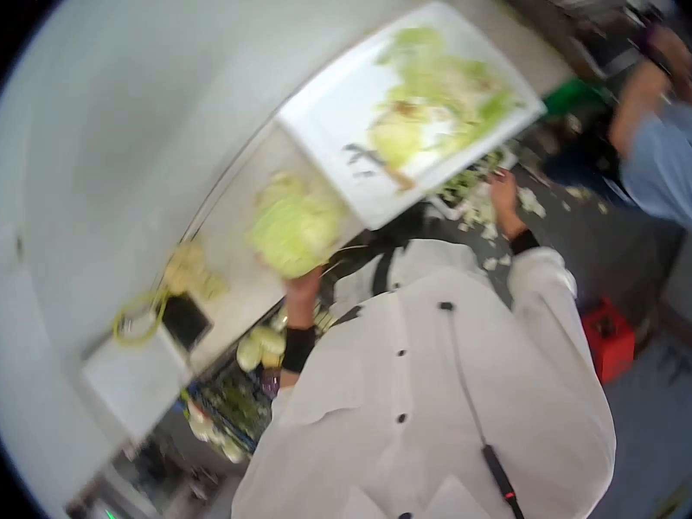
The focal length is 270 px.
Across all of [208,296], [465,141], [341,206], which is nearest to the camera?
[465,141]

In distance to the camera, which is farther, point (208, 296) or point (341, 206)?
point (208, 296)

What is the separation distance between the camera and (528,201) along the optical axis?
1.189 meters

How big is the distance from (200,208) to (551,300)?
3.308 ft

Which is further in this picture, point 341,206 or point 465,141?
point 341,206

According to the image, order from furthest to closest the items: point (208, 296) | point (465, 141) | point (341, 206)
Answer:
point (208, 296) → point (341, 206) → point (465, 141)

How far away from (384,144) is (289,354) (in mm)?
538

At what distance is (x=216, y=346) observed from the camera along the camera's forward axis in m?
1.056

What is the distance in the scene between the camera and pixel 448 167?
60.1 centimetres

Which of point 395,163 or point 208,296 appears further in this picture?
point 208,296

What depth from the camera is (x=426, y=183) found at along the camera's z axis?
24.65 inches

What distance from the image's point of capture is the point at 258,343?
1.172 meters

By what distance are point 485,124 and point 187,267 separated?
113.8 cm

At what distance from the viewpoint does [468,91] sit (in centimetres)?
53.0

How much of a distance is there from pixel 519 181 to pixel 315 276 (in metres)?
1.439

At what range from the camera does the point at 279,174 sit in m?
0.737

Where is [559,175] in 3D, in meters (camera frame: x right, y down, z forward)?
(1.209, -0.501, 1.107)

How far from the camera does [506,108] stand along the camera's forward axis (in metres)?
0.512

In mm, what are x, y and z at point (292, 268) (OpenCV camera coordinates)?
(-78, 13, 380)

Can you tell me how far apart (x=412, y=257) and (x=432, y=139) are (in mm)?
316

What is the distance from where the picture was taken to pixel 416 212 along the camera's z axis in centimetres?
205.5

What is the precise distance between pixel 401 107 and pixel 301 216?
0.449 meters

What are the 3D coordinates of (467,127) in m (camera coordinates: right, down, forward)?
(0.300, -0.337, 0.561)
